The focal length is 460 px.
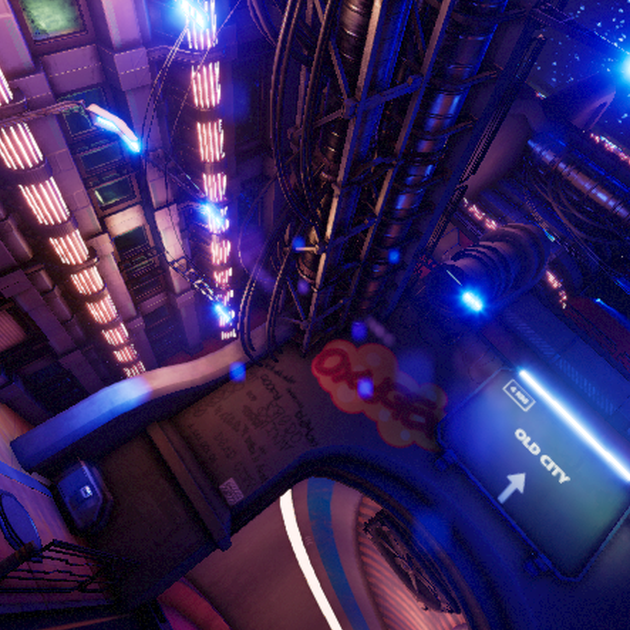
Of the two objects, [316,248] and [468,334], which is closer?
[316,248]

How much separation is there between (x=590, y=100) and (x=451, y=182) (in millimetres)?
39868

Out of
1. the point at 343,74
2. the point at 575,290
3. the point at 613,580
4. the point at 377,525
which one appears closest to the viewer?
the point at 343,74

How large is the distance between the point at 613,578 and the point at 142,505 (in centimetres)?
1887

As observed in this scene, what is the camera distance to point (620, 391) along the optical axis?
24.5 metres

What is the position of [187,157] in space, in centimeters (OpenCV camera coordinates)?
(-389, -485, 1392)

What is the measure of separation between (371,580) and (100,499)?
29.0m

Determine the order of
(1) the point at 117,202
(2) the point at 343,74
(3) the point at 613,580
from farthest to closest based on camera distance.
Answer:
(3) the point at 613,580
(1) the point at 117,202
(2) the point at 343,74

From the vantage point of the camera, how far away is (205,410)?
65.3 feet

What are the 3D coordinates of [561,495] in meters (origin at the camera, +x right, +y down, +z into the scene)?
(10.43, 7.60, 19.12)

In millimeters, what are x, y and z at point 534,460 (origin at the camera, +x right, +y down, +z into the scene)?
(9609, 6315, 19787)

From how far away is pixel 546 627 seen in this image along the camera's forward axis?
1718 cm

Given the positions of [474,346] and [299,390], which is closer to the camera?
[299,390]

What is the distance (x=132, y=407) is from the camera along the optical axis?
1605 centimetres

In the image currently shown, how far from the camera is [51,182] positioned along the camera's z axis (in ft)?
36.3

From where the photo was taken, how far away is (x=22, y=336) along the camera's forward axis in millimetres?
15773

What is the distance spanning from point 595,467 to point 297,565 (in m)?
24.8

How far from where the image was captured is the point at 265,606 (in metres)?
35.8

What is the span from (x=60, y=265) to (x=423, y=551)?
21.1 meters

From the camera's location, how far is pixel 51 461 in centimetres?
1568

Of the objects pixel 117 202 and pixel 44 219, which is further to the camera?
pixel 117 202

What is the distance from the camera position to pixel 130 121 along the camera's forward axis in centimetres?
1177

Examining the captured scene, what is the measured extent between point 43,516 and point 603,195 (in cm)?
4464
